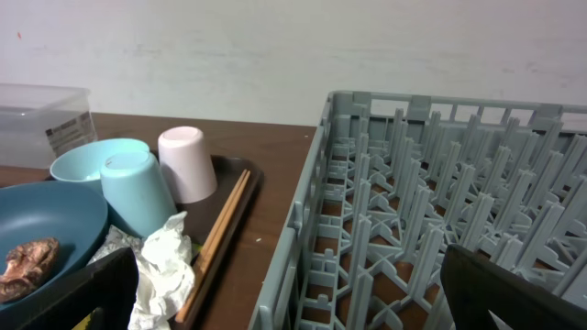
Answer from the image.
1. Find the distance between the spot at (336, 291) and the camera. (in inches) Just the number.
10
2. please estimate depth for the spot at (307, 38)
(in inches) Just the number.
21
3. Any idea how far the spot at (389, 156) is from the spot at (393, 240) in inches? Just the number.
7
4. Give me the range from the camera to the spot at (389, 156). (in inches) Just the number.
19
5. What is the depth value of the spot at (571, 199) in inches? Just the number.
12
6. Camera distance of the spot at (393, 240) in inches? Just the number.
12
7. How do the spot at (145, 263) and the spot at (117, 55) compare, which is closer to the camera?
spot at (145, 263)
8. Now find how far the spot at (145, 263) is from the spot at (571, 199). (in inches) Just the number.
17
